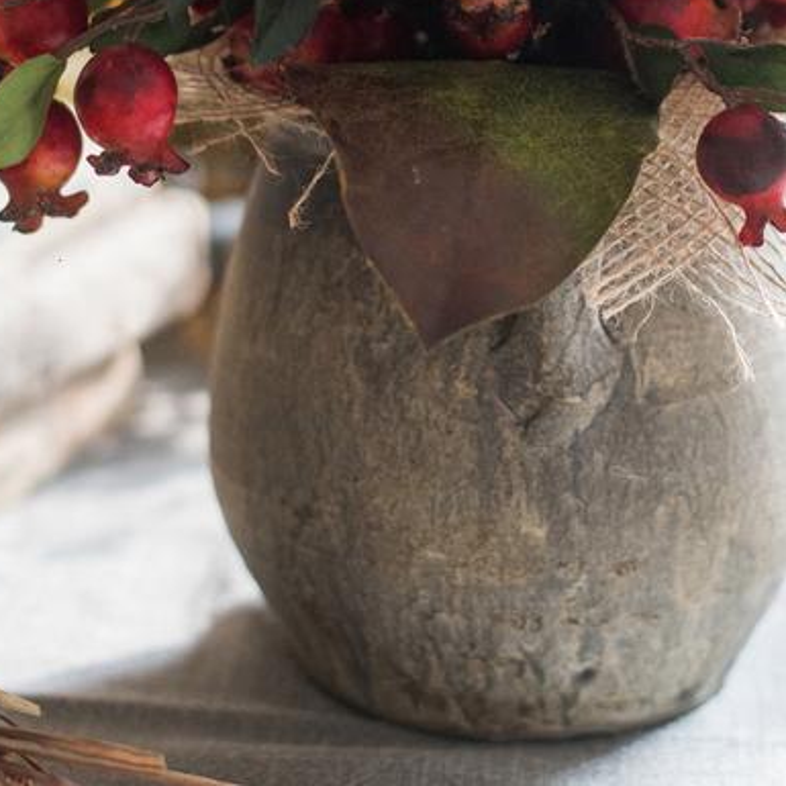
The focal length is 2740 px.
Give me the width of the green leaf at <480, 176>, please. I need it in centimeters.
~7.2 centimetres
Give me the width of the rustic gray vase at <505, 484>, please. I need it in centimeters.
~16.1 centimetres
